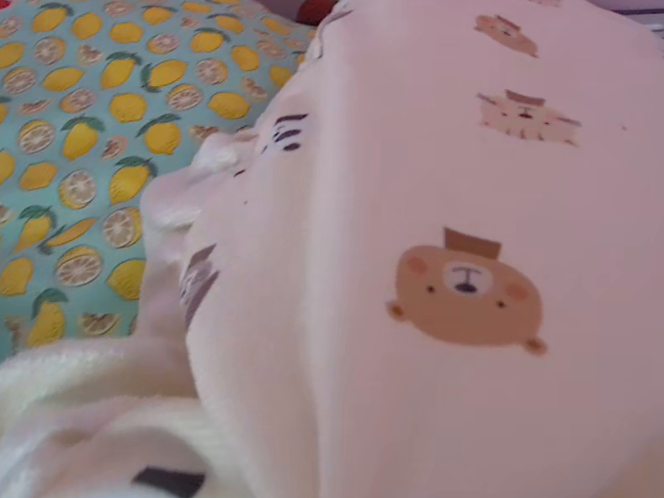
[INFO] the spot at pixel (631, 12) depth from viewpoint: 0.461 m
[INFO] distance from camera to the spot at pixel (24, 310): 0.277 m
[INFO] the spot at pixel (135, 127) depth (from camera): 0.320 m
